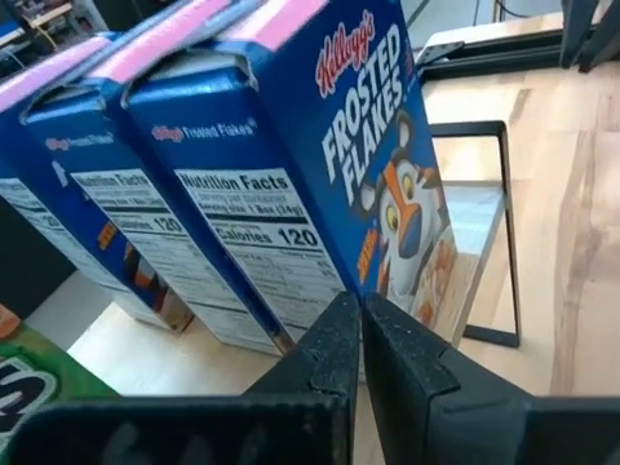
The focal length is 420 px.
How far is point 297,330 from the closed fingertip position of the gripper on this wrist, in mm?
40

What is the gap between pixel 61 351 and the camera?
123mm

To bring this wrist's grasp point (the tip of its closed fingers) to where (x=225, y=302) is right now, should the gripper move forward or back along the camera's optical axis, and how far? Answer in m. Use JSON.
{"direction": "forward", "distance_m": 0.045}

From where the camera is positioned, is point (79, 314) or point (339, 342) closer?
point (339, 342)

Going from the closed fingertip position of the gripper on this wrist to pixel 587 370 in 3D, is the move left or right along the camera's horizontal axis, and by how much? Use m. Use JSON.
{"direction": "right", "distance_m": 0.165}

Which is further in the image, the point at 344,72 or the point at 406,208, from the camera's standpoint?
the point at 406,208

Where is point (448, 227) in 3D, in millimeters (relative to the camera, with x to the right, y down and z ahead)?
(56, -2, 166)

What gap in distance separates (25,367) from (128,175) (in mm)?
60

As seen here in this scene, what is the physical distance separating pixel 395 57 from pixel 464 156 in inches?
14.84

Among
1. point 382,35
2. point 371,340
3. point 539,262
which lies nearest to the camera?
point 371,340

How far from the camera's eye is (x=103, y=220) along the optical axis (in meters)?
0.173

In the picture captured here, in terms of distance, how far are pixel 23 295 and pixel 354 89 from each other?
252.1 cm

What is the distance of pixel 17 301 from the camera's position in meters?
2.108

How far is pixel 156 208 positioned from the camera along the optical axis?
12.4cm

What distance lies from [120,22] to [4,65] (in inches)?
100.58

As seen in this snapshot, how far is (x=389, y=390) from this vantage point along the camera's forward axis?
0.249 feet

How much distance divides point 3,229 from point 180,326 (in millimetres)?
2294

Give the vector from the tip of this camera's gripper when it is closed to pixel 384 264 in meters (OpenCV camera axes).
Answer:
(0.008, -0.011, 0.012)

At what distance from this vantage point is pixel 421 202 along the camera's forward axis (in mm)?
141

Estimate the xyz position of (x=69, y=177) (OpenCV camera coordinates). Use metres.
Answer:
(-0.091, -0.021, 0.161)

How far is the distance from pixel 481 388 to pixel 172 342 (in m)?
0.176

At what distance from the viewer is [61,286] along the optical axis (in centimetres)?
226.3

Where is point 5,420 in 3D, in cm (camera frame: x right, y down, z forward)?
(-8.1, 5.0, 11.2)

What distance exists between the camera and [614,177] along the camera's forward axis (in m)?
0.366

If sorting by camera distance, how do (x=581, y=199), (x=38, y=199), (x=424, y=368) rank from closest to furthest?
(x=424, y=368)
(x=38, y=199)
(x=581, y=199)

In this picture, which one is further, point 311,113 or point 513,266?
point 513,266

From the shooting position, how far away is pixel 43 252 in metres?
2.181
